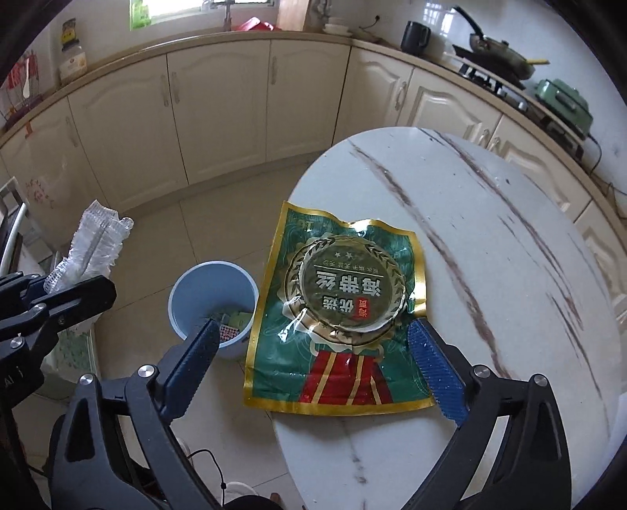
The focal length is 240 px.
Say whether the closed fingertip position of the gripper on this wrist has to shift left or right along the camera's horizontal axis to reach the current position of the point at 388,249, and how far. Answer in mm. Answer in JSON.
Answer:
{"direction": "right", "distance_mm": 44}

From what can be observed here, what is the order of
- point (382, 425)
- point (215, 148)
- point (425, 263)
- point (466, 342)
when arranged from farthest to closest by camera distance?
point (215, 148) > point (425, 263) > point (466, 342) > point (382, 425)

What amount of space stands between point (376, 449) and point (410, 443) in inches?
0.66

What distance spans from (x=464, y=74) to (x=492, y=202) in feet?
3.19

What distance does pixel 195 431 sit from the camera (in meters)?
0.53

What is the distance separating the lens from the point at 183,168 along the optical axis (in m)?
0.97

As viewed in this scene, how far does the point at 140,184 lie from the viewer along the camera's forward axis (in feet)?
2.90

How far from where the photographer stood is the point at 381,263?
124 millimetres

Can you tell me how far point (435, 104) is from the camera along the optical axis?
0.70 m

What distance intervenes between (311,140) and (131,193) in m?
0.99

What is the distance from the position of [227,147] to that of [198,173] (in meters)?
0.19

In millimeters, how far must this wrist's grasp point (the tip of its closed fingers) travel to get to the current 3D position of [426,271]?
75

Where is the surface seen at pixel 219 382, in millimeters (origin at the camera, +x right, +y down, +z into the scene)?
(-286, 408, 646)

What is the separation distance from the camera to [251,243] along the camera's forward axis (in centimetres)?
100.3

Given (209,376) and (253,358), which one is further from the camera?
(209,376)

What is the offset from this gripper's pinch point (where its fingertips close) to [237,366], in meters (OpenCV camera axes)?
(-0.235, 0.326, 0.560)

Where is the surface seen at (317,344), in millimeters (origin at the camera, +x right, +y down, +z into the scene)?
(3, 40, 100)

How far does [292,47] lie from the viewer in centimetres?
75.7

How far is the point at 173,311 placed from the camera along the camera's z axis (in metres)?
0.56

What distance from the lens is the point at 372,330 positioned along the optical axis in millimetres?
106

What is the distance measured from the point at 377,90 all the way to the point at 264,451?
1.44m

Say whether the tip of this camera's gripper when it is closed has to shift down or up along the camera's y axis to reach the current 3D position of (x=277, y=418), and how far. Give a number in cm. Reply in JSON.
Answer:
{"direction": "down", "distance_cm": 3.7}

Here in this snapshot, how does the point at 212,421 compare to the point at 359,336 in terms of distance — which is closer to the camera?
the point at 359,336

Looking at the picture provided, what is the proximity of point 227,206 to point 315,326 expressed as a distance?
1.12 meters

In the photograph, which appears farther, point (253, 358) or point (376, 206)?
point (376, 206)

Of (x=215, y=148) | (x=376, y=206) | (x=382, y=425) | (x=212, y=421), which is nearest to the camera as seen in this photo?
(x=382, y=425)

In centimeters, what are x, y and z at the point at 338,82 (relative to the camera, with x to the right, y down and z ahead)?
(14.5, -87.3, 101.8)
